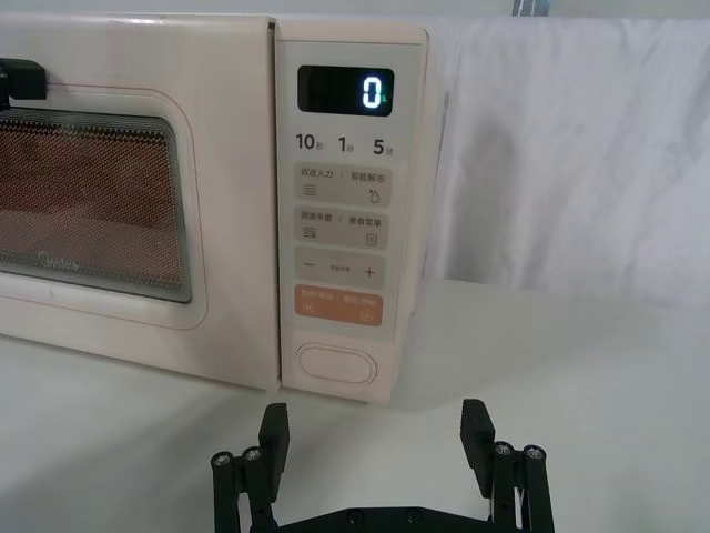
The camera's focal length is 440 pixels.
Looking at the plain white cloth backdrop at (567, 144) and the button at (335, 363), the camera sits closer to the button.
Looking at the point at (483, 49) and the point at (107, 498), the camera sits closer to the point at (107, 498).
Looking at the point at (399, 445) and the point at (152, 33), the camera sits closer to the point at (152, 33).
The actual distance between the button at (335, 363) and the plain white cloth backdrop at (567, 144) is close to 42.7 centimeters.
